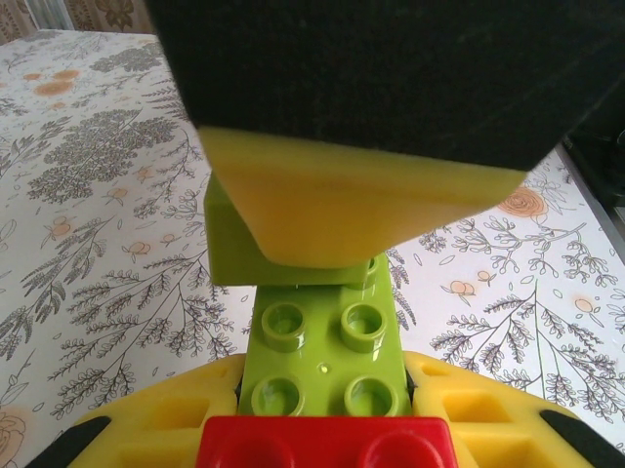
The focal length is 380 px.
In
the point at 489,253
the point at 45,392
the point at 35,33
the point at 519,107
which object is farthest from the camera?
the point at 35,33

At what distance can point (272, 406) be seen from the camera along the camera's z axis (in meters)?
0.068

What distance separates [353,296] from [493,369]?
0.454ft

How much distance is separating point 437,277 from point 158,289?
0.544ft

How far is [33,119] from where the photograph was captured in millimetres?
377

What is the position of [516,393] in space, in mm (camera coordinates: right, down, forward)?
(37, 29, 69)

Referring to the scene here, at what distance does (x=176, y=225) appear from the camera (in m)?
0.262

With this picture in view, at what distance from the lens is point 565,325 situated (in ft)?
0.672

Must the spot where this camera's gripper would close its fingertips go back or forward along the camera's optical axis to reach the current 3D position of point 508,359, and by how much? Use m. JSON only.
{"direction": "forward", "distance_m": 0.096}

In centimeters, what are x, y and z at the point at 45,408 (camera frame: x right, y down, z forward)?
(-12.3, 7.9, 17.1)

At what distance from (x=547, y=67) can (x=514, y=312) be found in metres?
0.207

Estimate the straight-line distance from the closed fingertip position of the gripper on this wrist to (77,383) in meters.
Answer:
0.148

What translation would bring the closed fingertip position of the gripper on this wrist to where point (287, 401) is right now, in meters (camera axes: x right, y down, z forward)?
(-0.007, -0.004, -0.025)

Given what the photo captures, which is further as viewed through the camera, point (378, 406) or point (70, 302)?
point (70, 302)

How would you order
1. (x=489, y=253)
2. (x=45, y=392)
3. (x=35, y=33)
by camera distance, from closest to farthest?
1. (x=45, y=392)
2. (x=489, y=253)
3. (x=35, y=33)

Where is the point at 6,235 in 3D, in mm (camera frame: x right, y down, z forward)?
(-209, 1, 254)

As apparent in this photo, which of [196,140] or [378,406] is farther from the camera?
[196,140]

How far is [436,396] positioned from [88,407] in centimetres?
17.0

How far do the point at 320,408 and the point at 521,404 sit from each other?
0.035 meters

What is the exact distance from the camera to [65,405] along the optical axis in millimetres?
172

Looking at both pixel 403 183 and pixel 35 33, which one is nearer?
pixel 403 183

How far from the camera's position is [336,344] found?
77 mm

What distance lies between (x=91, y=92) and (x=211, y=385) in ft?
1.519

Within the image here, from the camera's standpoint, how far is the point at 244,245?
0.243 ft

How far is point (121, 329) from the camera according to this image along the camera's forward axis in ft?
0.662

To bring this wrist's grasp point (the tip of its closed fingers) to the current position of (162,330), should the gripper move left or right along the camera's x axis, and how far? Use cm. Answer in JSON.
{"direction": "left", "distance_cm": 8.3}

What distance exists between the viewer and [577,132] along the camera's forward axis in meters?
0.338
